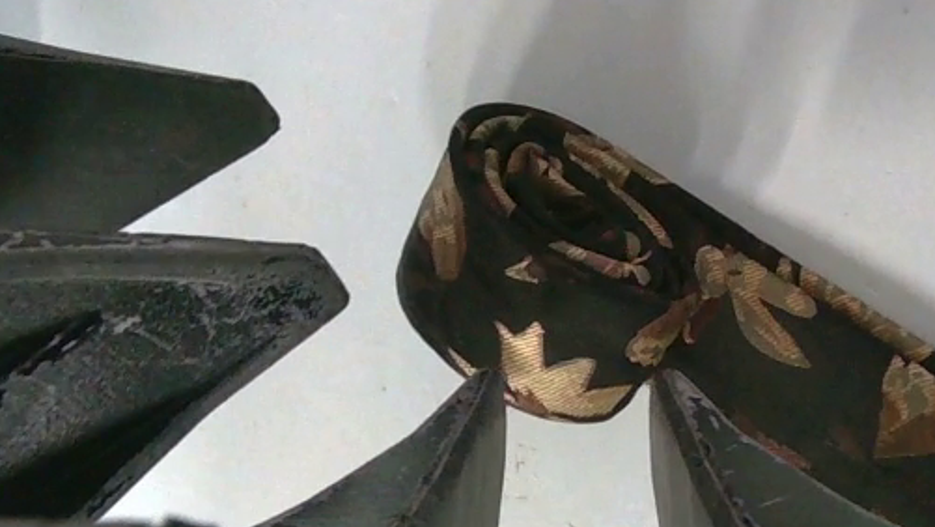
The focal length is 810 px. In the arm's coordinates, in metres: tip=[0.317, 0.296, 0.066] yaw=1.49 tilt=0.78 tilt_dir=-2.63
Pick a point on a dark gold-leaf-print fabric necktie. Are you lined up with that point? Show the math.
Dark gold-leaf-print fabric necktie: at (585, 281)
Where the gripper would land if lowered vertically: (618, 358)
Error right in the image ≈ -0.004 m
Error up in the image ≈ 0.017 m
Image right, in the arm's axes = (cos(yaw), sin(yaw)) = (cos(1.49), sin(1.49)) = (0.081, 0.997)
Image up, in the arm's axes = (-sin(yaw), cos(yaw)) = (-0.997, 0.081)
Move = error right × image right + error up × image up = -0.004 × (0.081, 0.997) + 0.017 × (-0.997, 0.081) = (-0.017, -0.003) m
Goal = tip + move = (0.317, 0.296) + (-0.017, -0.003) = (0.300, 0.293) m
Length of the move = √((-0.017)² + (-0.003)²) = 0.017 m
Lined up (within 0.02 m)? 0.017 < 0.02, so yes
